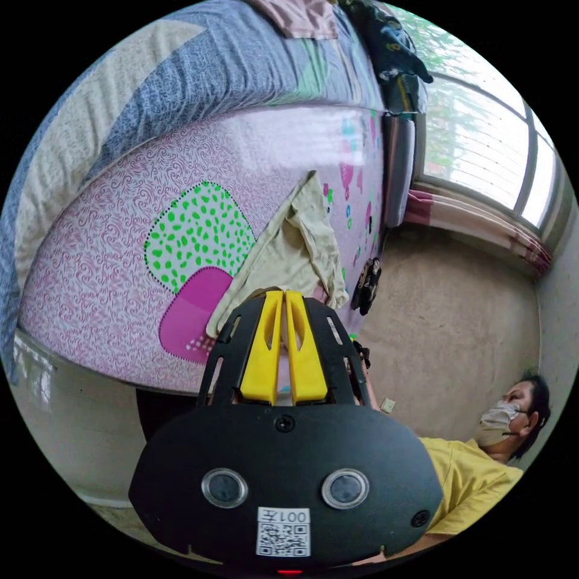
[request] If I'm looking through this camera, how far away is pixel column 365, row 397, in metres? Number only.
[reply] 0.060
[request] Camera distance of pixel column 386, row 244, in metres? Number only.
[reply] 1.809
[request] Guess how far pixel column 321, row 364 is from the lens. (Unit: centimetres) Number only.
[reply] 7.3
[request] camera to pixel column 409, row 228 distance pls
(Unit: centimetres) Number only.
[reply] 177.8
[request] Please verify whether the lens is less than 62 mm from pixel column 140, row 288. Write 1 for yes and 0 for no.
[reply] 0
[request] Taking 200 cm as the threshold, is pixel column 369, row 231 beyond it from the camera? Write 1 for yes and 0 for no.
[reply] 0
